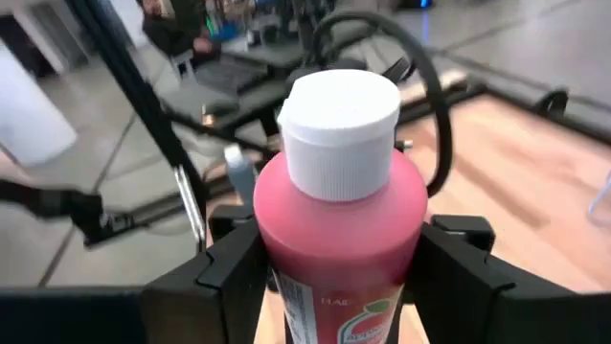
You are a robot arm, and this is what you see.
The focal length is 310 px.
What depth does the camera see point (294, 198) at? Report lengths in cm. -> 8.0 cm.
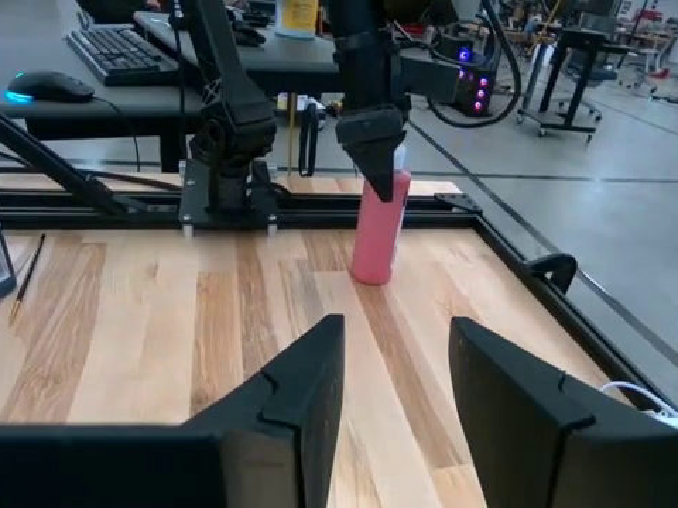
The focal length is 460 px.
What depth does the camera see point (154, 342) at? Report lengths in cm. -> 42.9 cm.
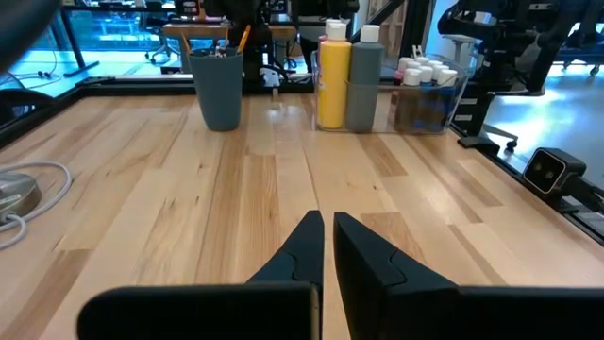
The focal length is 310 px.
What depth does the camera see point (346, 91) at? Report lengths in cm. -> 49.8 cm.
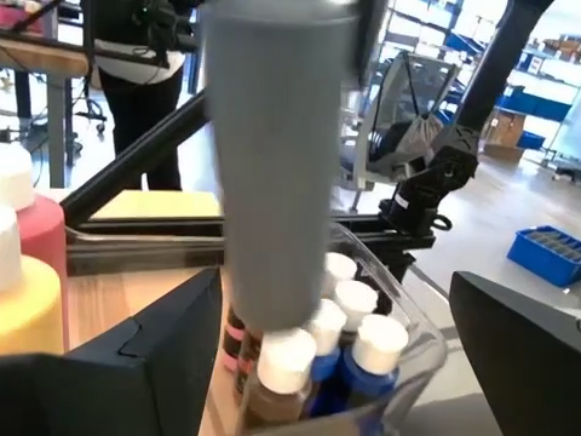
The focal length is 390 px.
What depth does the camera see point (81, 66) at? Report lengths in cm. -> 139.0 cm.
